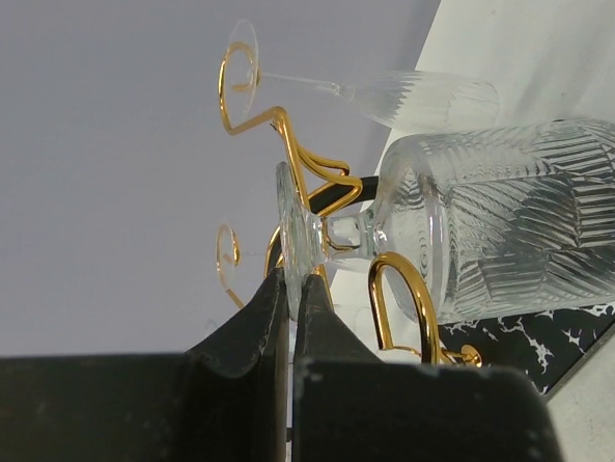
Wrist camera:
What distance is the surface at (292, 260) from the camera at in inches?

5.3

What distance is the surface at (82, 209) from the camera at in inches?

19.7

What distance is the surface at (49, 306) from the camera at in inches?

22.3

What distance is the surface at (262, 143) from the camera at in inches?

21.2

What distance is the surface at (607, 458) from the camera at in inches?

12.6

